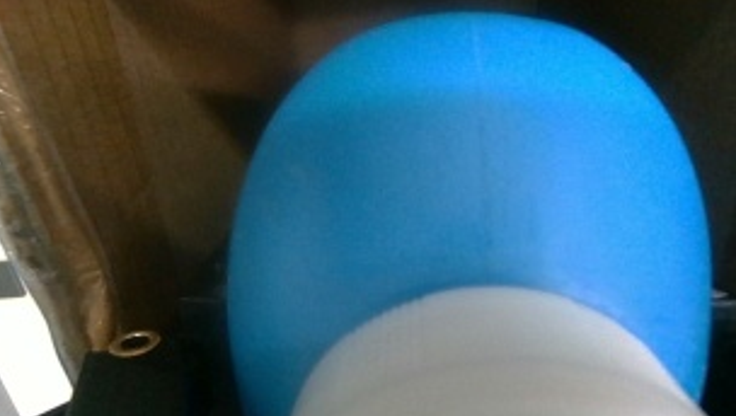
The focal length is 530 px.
> What's the as-the-crow-flies distance from the spot at (495, 226) to the spot at (398, 3)? (Unit: mm)
roughly 149 millimetres
> Does the spot at (376, 3) or the spot at (20, 339) sit farther from the camera?
It would be the spot at (20, 339).
> Looking at this photo, what's the depth of the spot at (560, 260)? (Unit: mm)
That's 67 millimetres.
> Distance of the spot at (398, 3) from the lens? (Unit: mm)
About 195 millimetres from the camera.
